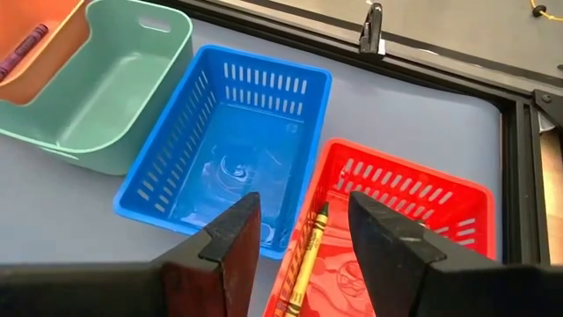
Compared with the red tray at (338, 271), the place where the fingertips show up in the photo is higher.
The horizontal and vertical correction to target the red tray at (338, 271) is 31 mm to the right and 96 mm down.
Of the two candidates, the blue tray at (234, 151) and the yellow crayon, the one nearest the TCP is the yellow crayon.
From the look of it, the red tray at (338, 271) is 210 mm from the camera.
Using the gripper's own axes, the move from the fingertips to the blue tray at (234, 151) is 52 mm to the left, 28 mm down and 145 mm forward.
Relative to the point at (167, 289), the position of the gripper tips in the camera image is higher.
